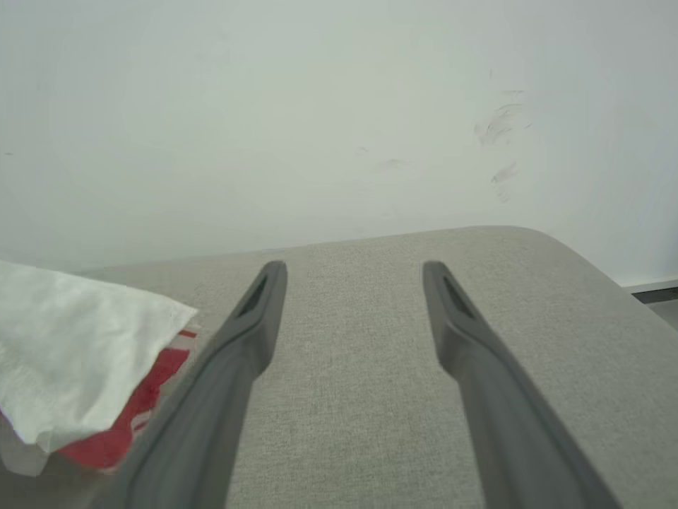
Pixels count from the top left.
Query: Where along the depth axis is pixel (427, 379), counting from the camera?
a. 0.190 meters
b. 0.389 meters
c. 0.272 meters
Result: c
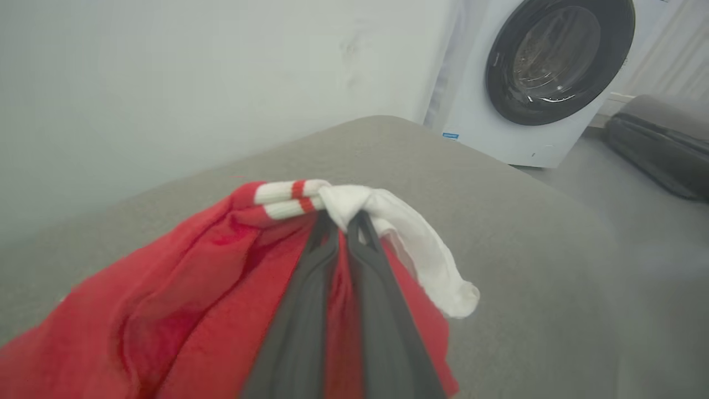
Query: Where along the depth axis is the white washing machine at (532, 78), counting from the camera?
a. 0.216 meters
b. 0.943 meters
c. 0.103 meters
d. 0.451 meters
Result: b
